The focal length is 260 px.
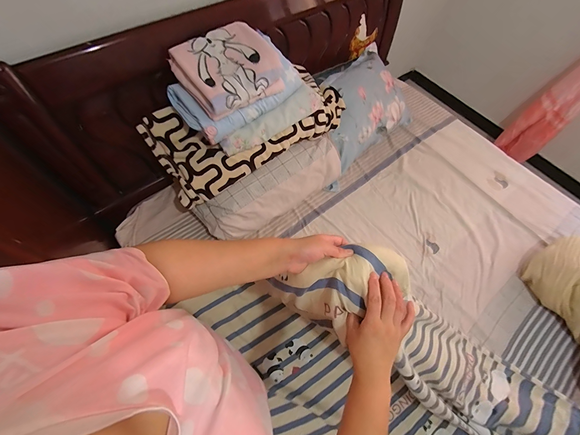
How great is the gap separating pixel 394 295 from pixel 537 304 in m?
1.040

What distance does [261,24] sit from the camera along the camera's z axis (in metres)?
1.015

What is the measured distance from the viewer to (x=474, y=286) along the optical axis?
1072 millimetres

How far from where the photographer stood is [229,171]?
962 millimetres

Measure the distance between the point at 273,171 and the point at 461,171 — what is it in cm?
96.9

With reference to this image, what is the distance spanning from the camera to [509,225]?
1191mm

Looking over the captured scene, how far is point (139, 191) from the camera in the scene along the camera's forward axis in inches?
44.24

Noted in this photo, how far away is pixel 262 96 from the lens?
0.887 m

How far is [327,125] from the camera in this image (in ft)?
3.626

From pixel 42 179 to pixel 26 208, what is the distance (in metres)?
0.118

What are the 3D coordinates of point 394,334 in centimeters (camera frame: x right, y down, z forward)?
(16.5, 18.4, 41.8)

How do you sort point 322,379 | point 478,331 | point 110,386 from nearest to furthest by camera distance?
1. point 110,386
2. point 322,379
3. point 478,331

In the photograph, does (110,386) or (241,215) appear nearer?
(110,386)

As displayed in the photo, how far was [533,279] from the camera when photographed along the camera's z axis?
1032 millimetres

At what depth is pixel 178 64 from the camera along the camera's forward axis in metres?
0.830

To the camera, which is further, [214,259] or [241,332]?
[241,332]

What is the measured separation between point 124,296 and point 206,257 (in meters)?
0.129

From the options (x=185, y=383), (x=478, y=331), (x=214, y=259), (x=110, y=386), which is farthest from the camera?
(x=478, y=331)

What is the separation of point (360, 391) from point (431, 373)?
34.5 cm

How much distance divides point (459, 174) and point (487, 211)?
0.221 meters

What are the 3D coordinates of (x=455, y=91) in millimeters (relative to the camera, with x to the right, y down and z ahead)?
(1267, -961, 2023)

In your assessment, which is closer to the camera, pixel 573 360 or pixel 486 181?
pixel 573 360

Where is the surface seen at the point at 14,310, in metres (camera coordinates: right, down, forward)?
(-0.207, 0.070, 0.199)
